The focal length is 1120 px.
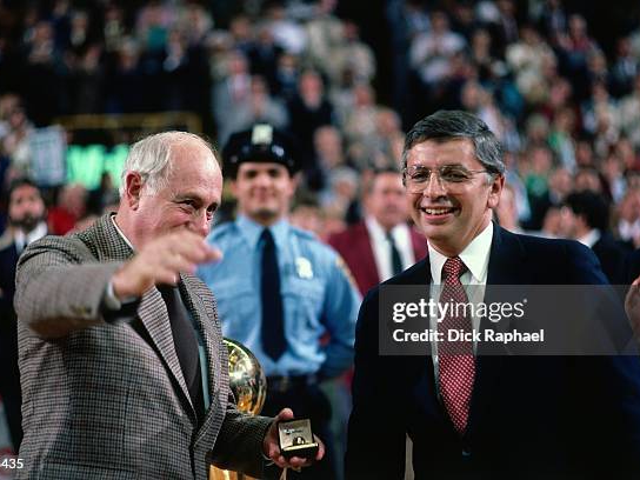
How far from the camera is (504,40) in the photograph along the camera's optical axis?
58.7ft

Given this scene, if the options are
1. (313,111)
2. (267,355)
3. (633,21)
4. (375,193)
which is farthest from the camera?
(633,21)

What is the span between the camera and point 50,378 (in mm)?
3131

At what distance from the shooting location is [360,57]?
16.8 meters

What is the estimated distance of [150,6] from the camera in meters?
16.5

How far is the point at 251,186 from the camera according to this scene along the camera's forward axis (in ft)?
19.3

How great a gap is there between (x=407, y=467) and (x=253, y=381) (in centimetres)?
74

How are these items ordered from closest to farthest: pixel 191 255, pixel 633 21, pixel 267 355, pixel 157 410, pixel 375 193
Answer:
pixel 191 255 < pixel 157 410 < pixel 267 355 < pixel 375 193 < pixel 633 21

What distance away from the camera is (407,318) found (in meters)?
3.62

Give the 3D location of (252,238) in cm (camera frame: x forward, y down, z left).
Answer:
(584, -1, 35)

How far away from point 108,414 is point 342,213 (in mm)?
9387

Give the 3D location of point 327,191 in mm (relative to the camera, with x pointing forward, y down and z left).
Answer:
(13962, -608, -95)

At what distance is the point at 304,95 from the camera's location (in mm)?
15077

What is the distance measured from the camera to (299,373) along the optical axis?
5605mm

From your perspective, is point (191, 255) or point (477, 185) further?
point (477, 185)

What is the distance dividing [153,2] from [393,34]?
3983mm

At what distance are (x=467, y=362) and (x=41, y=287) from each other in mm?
1347

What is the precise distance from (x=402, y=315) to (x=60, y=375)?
113 cm

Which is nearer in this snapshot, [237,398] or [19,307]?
[19,307]

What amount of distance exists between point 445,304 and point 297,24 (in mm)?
13880

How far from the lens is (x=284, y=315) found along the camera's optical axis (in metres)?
5.66

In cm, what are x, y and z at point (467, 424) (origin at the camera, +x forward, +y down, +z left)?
(340, 56, -45)
